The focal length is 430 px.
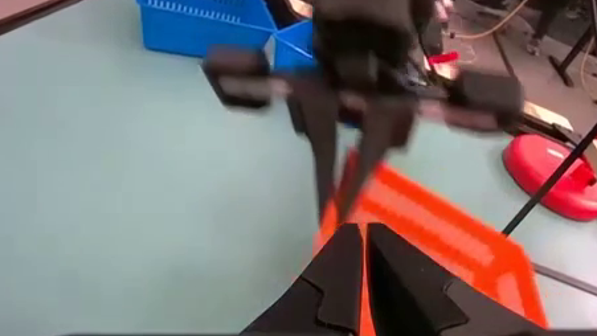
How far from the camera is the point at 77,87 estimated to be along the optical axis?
1.334 ft

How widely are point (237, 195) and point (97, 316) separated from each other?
0.144 m

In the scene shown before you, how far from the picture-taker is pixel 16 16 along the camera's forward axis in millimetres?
457

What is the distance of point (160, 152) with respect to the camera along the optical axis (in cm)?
38.0

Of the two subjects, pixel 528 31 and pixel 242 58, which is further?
pixel 528 31

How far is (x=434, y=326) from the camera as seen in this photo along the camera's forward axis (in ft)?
0.201

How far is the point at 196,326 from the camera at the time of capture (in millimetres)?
276

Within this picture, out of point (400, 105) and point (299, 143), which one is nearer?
point (400, 105)

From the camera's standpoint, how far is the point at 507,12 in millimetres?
3426

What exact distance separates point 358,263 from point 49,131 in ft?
1.142

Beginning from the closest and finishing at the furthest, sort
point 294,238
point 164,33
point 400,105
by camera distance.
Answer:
point 400,105 → point 294,238 → point 164,33

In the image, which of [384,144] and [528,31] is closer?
[384,144]

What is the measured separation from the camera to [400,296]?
7.6 centimetres

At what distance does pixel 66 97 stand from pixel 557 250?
1.688 ft

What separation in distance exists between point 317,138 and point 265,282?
4.96 inches

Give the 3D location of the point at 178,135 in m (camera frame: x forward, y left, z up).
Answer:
(0.402, 0.108, 0.029)

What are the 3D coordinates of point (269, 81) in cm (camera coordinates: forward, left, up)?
(25.8, 1.7, 5.1)

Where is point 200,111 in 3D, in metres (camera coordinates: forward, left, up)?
(0.440, 0.096, 0.055)

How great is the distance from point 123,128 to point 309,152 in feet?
0.566

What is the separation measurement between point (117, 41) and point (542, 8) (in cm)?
375.3

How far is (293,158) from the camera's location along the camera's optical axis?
0.432 metres

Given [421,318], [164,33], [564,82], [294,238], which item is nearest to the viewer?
[421,318]

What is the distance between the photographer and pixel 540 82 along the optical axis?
316.0 centimetres
